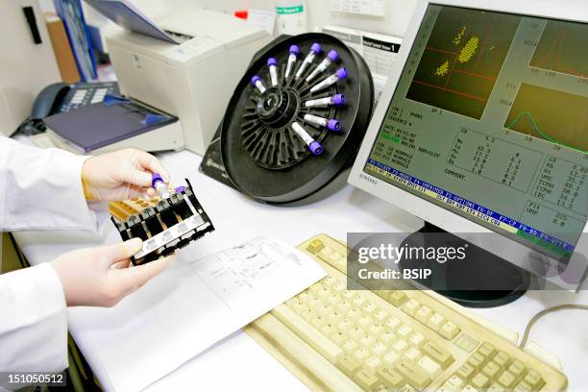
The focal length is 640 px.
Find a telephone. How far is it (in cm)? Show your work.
Position in the image: (64, 102)
Endpoints: (18, 127), (115, 82)
Size in the image = √((115 - 18)² + (127 - 82)²) = 107 px
True size ≈ 25.0 cm
Depth = focal length · true size / size in the image = 640 · 25.0 / 107 = 149.5 cm
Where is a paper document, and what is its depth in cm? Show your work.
Position in the image: (371, 51)
Endpoints: (323, 26), (391, 70)
Size in the image = √((391 - 323)² + (70 - 26)²) = 81 px
True size ≈ 15.3 cm
Depth = focal length · true size / size in the image = 640 · 15.3 / 81 = 120.9 cm
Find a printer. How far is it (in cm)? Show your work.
Position in the image: (186, 68)
Endpoints: (119, 84), (269, 39)
Size in the image = √((269 - 119)² + (84 - 39)²) = 157 px
True size ≈ 31.2 cm
Depth = focal length · true size / size in the image = 640 · 31.2 / 157 = 127.2 cm
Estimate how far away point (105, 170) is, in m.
1.049
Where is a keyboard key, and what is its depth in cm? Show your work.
Position in the image: (307, 333)
Endpoints: (275, 307), (337, 356)
Size in the image = √((337 - 275)² + (356 - 307)²) = 79 px
True size ≈ 10.5 cm
Depth = focal length · true size / size in the image = 640 · 10.5 / 79 = 85.1 cm
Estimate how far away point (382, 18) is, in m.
1.198
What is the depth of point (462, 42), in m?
0.916
